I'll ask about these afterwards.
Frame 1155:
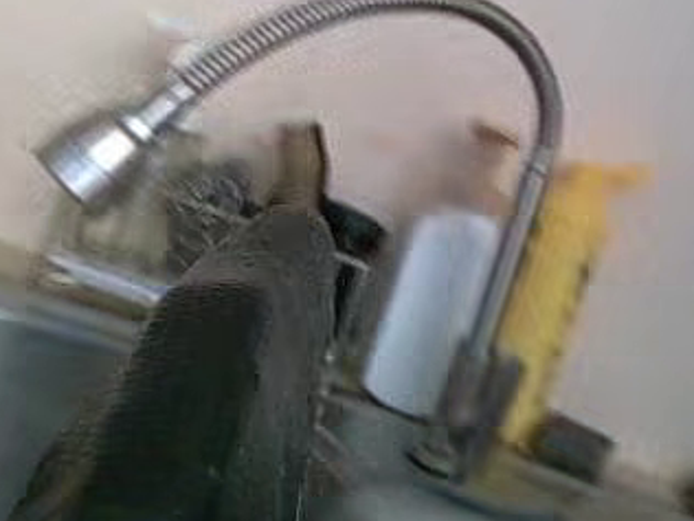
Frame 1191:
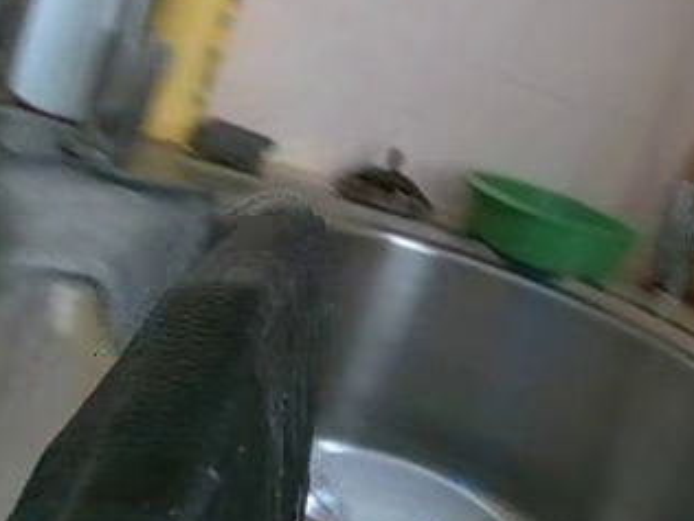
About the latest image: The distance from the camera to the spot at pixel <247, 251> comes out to 0.084 metres.
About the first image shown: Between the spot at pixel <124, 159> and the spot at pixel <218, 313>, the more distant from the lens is the spot at pixel <124, 159>.
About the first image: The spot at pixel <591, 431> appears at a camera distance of 0.606 metres.
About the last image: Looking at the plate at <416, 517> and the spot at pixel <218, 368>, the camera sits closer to the spot at pixel <218, 368>.
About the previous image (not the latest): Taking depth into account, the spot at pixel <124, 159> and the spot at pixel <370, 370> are 0.248 metres apart.
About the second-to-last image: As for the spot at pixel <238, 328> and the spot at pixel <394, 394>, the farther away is the spot at pixel <394, 394>.
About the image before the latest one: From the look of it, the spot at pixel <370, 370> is 0.573 metres from the camera.
